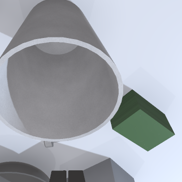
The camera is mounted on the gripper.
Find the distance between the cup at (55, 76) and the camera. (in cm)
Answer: 22.9 centimetres
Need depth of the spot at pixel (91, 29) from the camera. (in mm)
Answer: 175 millimetres
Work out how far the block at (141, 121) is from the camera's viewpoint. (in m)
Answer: 0.287 metres
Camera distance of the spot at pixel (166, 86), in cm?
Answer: 30.4 centimetres
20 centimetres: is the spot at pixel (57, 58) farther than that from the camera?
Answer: yes
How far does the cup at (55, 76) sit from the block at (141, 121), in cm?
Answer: 11.9 centimetres
